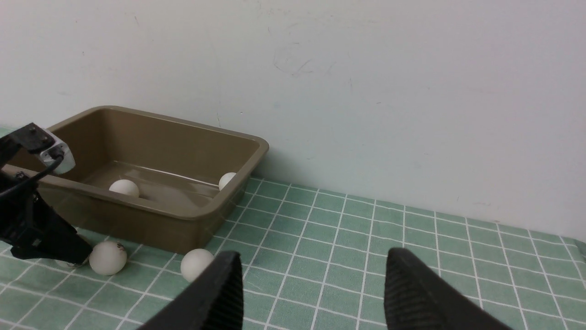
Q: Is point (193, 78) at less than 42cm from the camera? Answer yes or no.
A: no
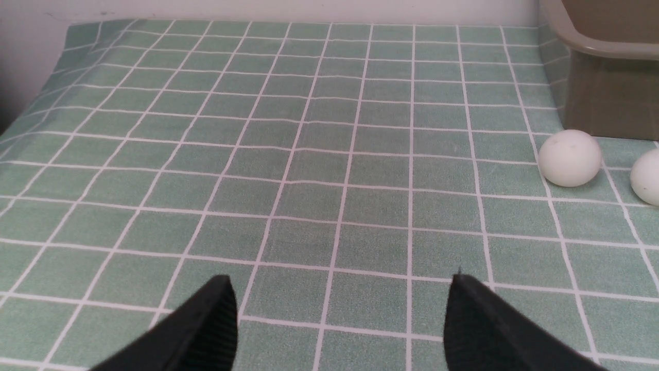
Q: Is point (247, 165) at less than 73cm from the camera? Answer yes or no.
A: yes
